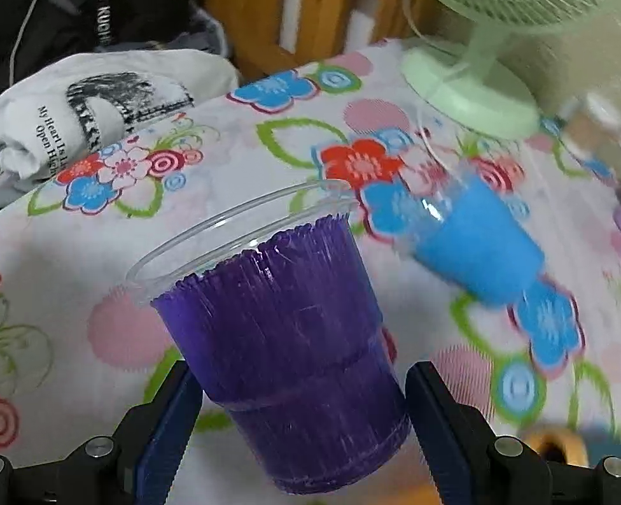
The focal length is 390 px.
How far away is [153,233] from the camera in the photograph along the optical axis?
0.24 meters

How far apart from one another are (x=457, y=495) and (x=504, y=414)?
0.566 feet

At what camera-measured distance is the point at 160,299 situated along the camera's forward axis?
9.7 cm

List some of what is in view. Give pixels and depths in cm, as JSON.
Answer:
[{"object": "blue liner", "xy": [479, 248], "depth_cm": 21.9}, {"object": "purple liner", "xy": [288, 343], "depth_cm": 9.1}]

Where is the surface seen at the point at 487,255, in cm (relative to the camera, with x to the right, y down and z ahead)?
(10.7, 0.1, 21.9)

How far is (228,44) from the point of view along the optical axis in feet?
2.58

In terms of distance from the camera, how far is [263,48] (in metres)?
0.73

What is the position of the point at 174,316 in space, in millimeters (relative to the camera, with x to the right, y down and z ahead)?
(-35, 16, 96)

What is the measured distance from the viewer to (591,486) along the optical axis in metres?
0.06

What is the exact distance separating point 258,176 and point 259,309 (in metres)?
0.20

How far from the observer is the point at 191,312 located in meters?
0.09

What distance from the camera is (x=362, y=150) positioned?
1.020ft

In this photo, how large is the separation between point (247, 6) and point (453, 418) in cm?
82.6

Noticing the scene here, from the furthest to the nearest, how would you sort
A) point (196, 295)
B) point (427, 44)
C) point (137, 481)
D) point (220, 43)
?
point (220, 43), point (427, 44), point (196, 295), point (137, 481)

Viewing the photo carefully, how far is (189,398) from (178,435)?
0.01 meters

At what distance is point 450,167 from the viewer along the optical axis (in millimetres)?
319

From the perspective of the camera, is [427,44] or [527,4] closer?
[527,4]

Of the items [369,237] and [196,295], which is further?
[369,237]
